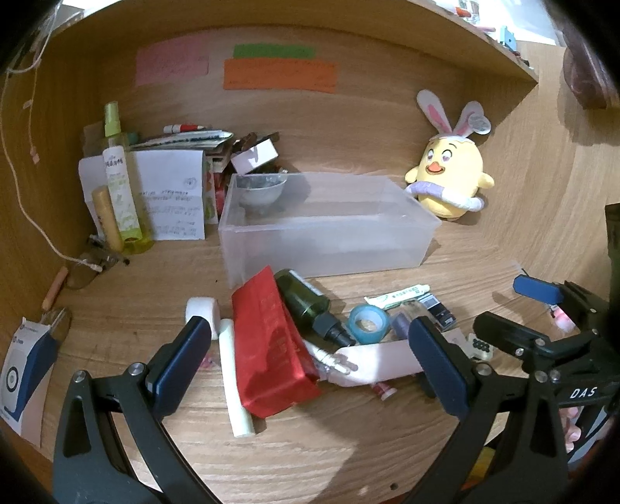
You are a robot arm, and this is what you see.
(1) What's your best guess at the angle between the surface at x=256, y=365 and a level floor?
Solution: 35 degrees
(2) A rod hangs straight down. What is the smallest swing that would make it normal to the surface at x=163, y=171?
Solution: 88 degrees
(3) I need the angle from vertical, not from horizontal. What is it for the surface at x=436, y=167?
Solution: 21 degrees
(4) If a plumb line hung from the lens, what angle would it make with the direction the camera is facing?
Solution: 54 degrees
